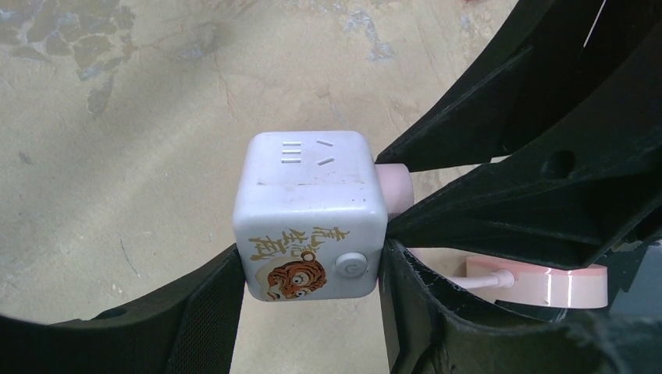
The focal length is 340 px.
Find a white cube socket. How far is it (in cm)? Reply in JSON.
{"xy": [313, 206], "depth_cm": 11.7}
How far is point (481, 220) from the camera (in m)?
0.126
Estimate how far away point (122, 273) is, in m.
0.240
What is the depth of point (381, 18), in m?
0.333
